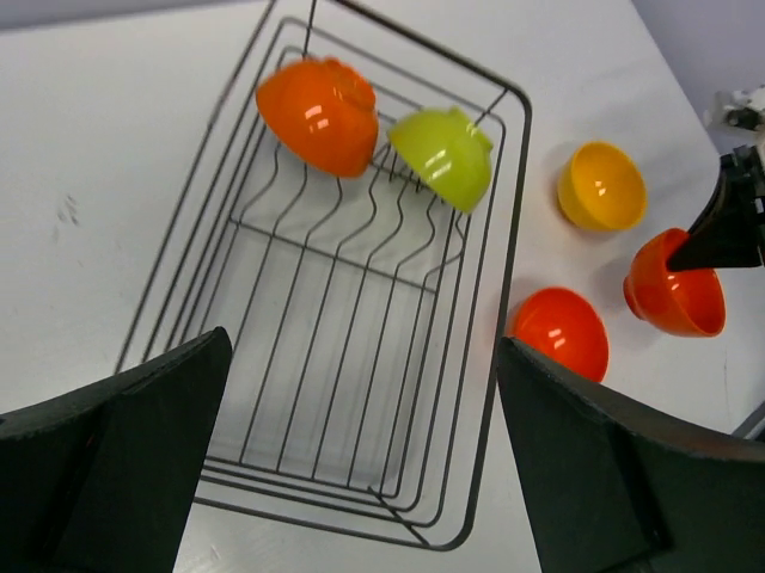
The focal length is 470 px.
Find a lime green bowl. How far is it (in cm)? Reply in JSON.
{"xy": [439, 142], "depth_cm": 39.2}
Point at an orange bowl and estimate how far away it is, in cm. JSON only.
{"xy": [556, 321], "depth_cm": 50.0}
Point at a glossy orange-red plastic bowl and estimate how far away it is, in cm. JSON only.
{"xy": [697, 291], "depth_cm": 46.9}
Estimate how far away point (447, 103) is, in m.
0.55
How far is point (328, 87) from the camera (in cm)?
36.7
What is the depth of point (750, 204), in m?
0.41
